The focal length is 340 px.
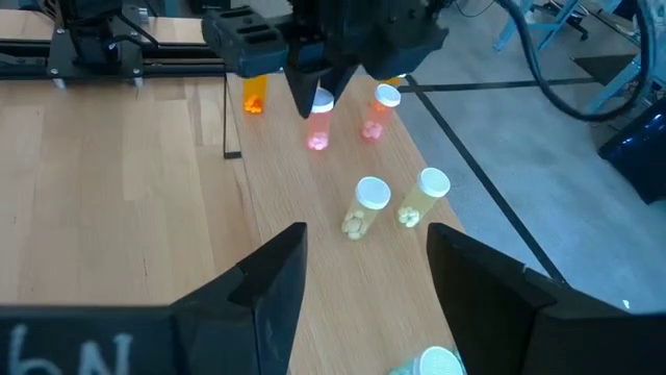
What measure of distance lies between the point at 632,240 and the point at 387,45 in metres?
2.361

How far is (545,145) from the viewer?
2241 millimetres

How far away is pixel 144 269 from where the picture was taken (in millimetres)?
380

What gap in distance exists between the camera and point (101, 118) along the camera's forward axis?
1.629 feet

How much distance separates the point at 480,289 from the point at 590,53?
4423 millimetres

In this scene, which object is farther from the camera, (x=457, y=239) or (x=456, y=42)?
(x=456, y=42)

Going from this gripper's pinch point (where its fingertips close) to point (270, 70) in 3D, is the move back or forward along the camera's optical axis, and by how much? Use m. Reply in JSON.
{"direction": "forward", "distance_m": 0.107}

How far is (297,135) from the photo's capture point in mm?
358

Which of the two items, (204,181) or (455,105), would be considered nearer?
(204,181)

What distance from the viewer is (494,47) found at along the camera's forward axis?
119.43 inches

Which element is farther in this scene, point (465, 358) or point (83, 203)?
point (83, 203)

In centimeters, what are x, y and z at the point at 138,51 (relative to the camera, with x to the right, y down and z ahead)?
(-32.6, -22.6, 56.4)

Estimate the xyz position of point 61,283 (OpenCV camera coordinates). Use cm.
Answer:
(-28.5, 10.5, 35.2)

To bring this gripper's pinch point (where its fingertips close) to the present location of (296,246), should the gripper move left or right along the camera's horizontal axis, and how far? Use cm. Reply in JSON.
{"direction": "left", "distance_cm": 2.0}

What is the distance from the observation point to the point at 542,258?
1.627m

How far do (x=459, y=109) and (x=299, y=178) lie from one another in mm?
2204

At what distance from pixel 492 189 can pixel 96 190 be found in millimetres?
1867

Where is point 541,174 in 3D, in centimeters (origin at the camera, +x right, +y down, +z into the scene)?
(128.9, -6.3, 203.4)

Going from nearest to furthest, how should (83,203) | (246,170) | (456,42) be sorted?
(246,170) → (83,203) → (456,42)

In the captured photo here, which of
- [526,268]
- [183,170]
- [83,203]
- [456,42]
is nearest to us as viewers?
[526,268]

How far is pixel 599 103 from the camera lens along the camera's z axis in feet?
8.298

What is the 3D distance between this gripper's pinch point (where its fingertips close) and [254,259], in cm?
4.0

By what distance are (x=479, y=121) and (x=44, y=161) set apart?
2302mm

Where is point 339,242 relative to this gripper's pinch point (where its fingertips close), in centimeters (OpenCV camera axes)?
(-0.3, 3.1, 18.3)

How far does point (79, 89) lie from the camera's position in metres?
0.521

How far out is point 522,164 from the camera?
205.8 cm

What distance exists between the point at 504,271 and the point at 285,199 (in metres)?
0.248
